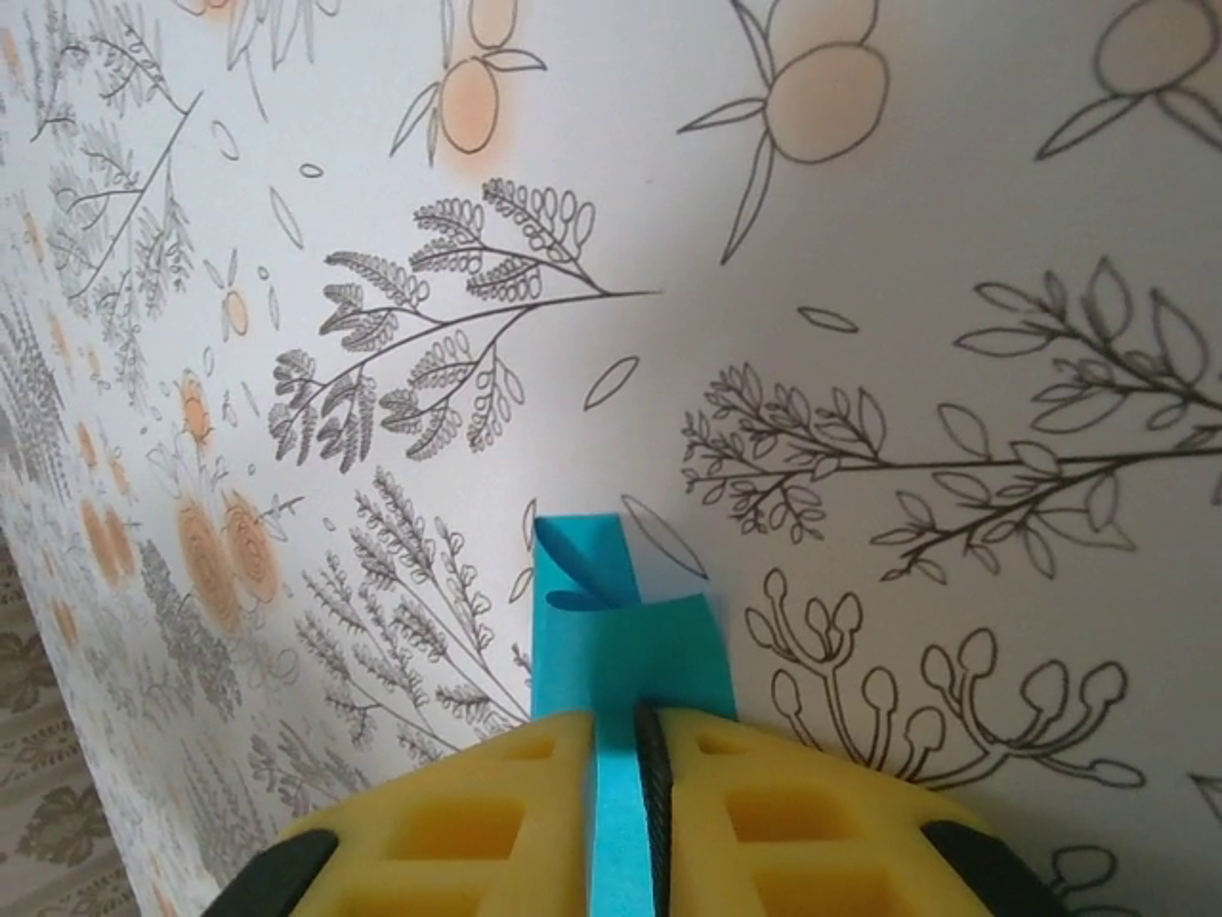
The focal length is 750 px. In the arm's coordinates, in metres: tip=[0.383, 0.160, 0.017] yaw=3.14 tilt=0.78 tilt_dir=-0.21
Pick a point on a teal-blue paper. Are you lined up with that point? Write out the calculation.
Teal-blue paper: pixel (613, 650)
Where the gripper would land if it went straight down: (626, 742)
Error right in the picture ≈ -0.001 m
Error up in the picture ≈ 0.013 m
Picture right, in the arm's axes = (cos(yaw), sin(yaw)) = (cos(3.14), sin(3.14)) = (-1.000, 0.002)
Picture up, in the arm's axes = (-sin(yaw), cos(yaw)) = (-0.002, -1.000)
Move = error right × picture right + error up × picture up = -0.001 × (-1.000, 0.002) + 0.013 × (-0.002, -1.000) = (0.001, -0.013) m
Goal = tip + move = (0.383, 0.160) + (0.001, -0.013) = (0.384, 0.147) m
Distance to move = √(0.001² + (-0.013)²) = 0.013 m
Lined up (within 0.02 m)? 0.013 < 0.02, so yes
